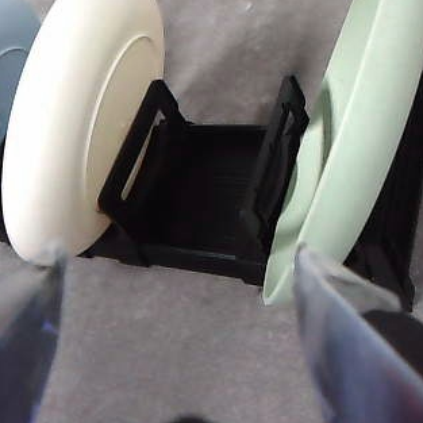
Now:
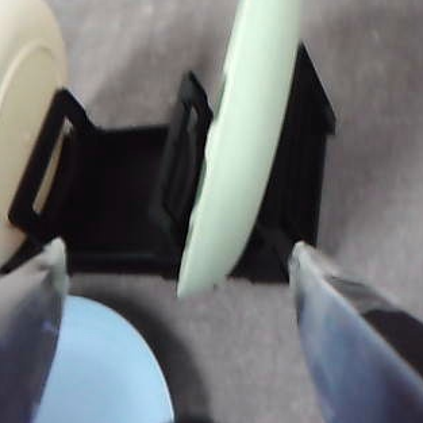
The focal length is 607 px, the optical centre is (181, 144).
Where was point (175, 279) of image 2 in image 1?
[258, 285]
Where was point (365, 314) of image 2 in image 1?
on the gripper
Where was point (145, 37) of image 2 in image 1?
[240, 33]
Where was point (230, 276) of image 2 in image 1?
hidden
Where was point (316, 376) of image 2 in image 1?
on the gripper
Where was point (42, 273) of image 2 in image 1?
on the gripper
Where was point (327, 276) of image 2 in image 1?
on the gripper
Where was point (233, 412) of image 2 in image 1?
out of view
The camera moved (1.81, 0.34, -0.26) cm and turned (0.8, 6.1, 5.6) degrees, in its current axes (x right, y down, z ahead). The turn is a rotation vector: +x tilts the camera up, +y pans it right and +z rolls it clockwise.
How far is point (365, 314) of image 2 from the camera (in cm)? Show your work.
Match in image 1: it moves with the camera, so can't triangulate
Depth ≈ 9.9 cm
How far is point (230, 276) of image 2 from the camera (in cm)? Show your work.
Match in image 1: hidden, so can't triangulate
Depth ≈ 37.1 cm
